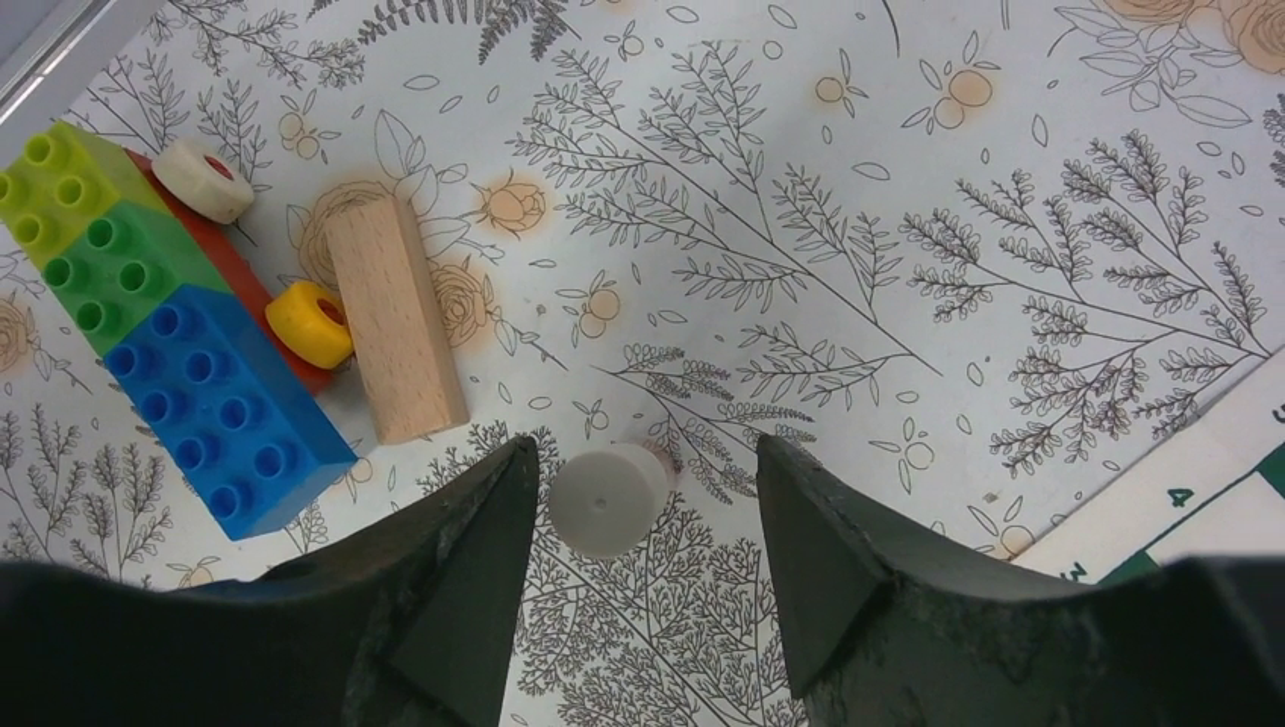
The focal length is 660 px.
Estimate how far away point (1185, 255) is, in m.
0.189
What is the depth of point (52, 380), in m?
0.231
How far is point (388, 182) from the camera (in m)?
0.220
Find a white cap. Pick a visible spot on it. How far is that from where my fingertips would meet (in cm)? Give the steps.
Where the fingertips would meet: pixel (645, 451), depth: about 14.9 cm
White cap: pixel (608, 491), depth: about 13.9 cm
Ahead = object depth - fingertip depth = 13.9 - 14.9 = -1.0 cm
Right of the fingertips: about -0.8 cm
Down from the fingertips: about 0.7 cm
Distance = sqrt(ahead^2 + right^2 + down^2) = sqrt((-1.0)^2 + (-0.8)^2 + 0.7^2) = 1.5 cm
